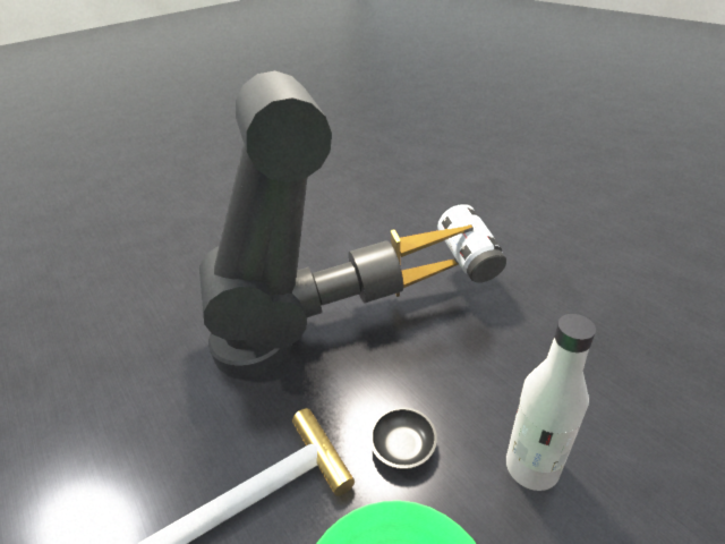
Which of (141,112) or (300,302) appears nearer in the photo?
(300,302)

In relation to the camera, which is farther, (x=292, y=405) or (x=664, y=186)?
(x=664, y=186)

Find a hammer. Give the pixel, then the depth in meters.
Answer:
[265, 484], 0.527 meters

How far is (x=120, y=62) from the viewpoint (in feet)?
6.82

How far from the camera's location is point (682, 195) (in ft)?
3.17

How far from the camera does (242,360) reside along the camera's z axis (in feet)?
2.15

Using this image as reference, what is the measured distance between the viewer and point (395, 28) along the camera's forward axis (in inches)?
87.70

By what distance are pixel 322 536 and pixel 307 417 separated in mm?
140

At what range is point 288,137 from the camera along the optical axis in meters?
0.49

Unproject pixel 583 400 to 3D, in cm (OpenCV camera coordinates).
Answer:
(20.6, 12.0, 43.8)

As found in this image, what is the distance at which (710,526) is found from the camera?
0.49 m

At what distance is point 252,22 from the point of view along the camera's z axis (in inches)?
100.86

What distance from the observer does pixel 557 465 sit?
19.42 inches

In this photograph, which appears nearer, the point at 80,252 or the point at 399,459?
the point at 399,459

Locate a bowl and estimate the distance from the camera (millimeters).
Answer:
[402, 438], 581 millimeters

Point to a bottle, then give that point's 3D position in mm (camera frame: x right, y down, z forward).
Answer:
[552, 407], at (176, 126, 437)

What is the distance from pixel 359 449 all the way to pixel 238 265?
0.27 meters

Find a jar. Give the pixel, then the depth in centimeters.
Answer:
[474, 245], 69.1 centimeters

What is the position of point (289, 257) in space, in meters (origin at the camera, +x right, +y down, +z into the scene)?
(-0.094, -0.018, 0.606)

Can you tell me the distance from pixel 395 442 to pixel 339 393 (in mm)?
107

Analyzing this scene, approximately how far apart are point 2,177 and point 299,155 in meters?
1.16
